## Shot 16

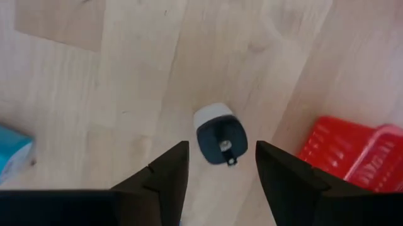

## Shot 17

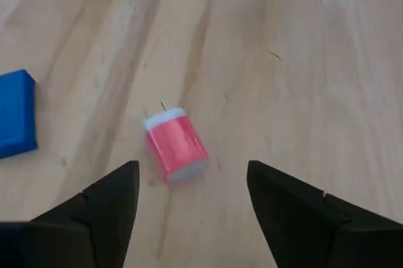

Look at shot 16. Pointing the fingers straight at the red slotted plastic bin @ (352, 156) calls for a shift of 7 centimeters right and 1 centimeter down.
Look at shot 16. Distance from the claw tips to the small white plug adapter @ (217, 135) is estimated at 1 centimeter.
